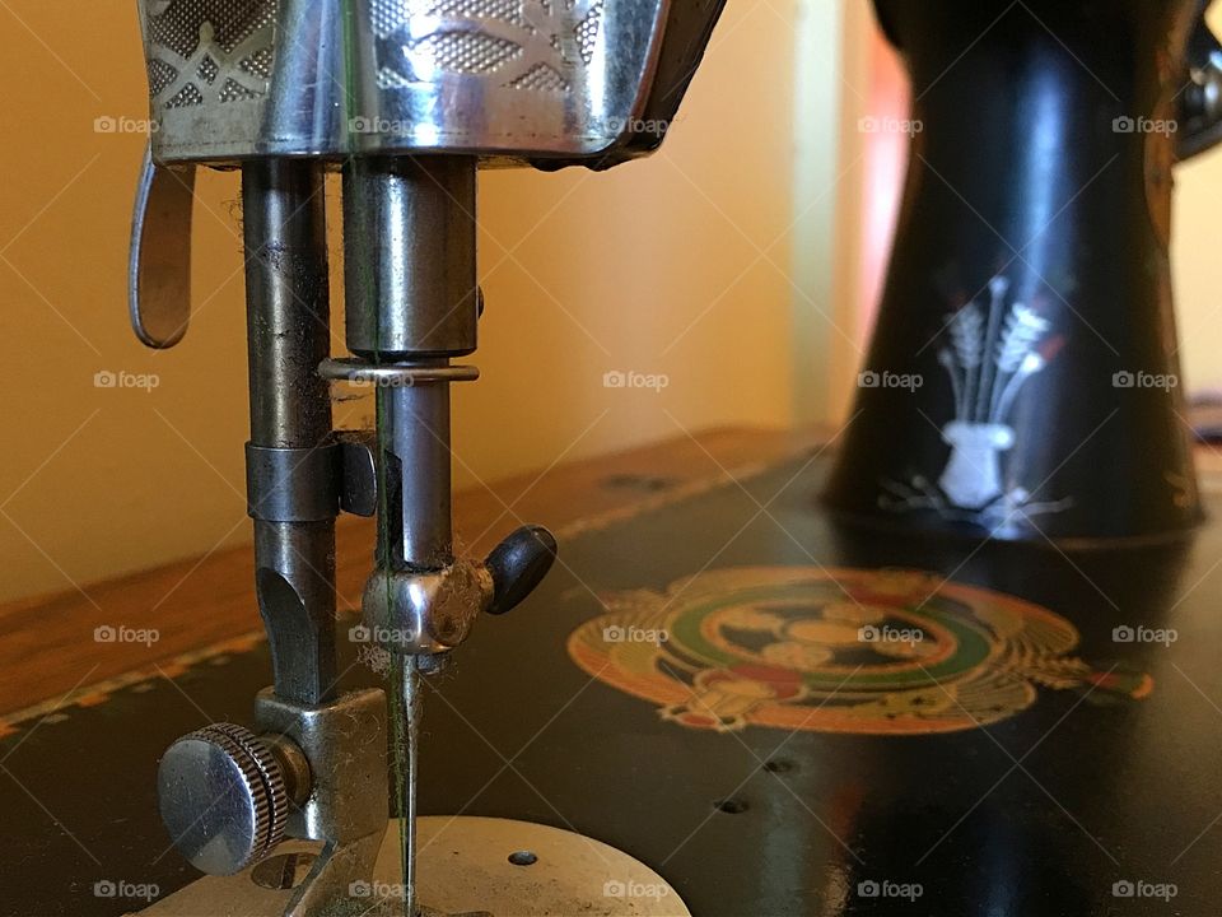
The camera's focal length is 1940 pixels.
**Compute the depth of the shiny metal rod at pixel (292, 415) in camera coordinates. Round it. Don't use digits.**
twenty centimetres

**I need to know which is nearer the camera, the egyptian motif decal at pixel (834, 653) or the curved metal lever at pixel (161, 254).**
the curved metal lever

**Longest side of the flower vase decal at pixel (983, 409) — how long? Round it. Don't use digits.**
five centimetres

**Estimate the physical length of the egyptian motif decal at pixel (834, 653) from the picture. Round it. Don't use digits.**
nine centimetres

